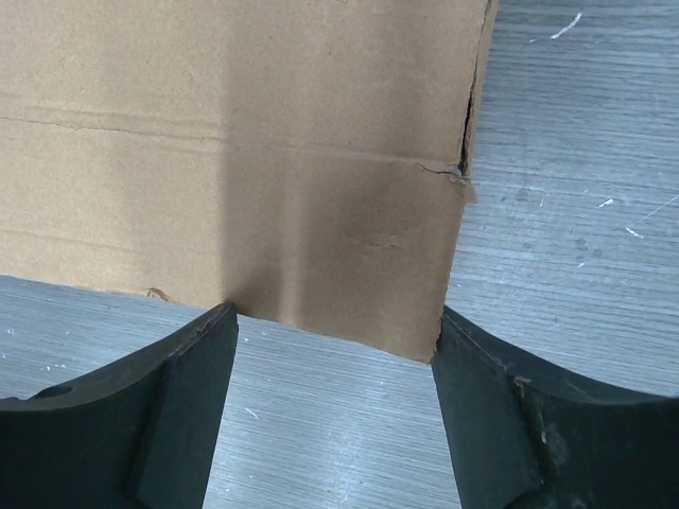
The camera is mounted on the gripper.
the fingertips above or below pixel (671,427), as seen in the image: above
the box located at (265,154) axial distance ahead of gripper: 2.3 cm
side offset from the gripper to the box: 1.8 cm to the left
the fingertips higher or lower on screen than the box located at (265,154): lower
